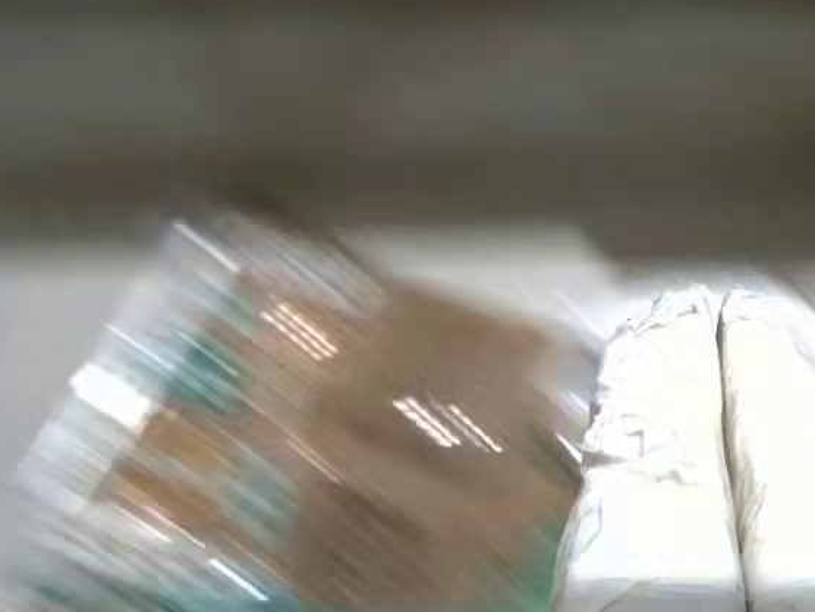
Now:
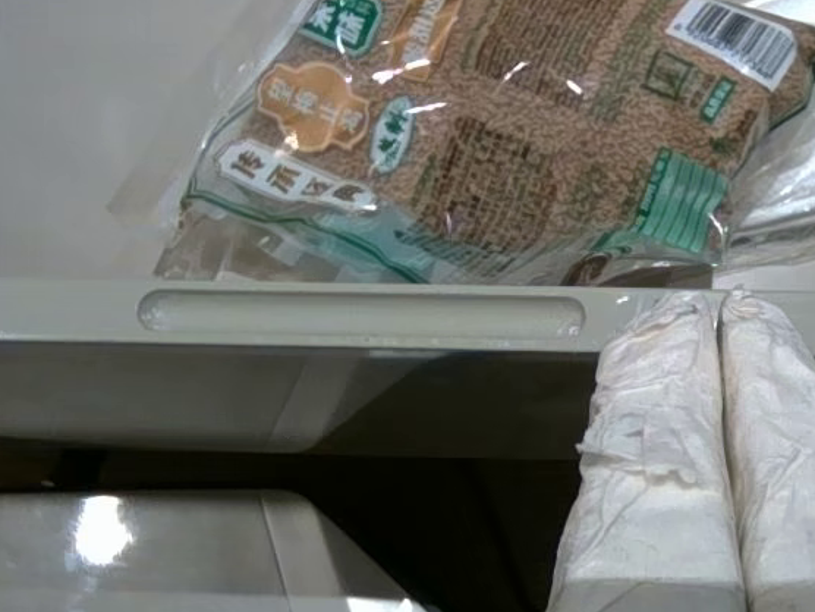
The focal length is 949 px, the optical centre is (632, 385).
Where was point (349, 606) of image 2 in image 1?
out of view
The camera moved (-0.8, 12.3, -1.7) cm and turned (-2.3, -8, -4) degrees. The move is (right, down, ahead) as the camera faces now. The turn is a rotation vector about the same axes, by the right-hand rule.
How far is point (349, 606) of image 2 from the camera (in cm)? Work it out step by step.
Match in image 1: out of view, so can't triangulate
Estimated depth ≈ 54.8 cm
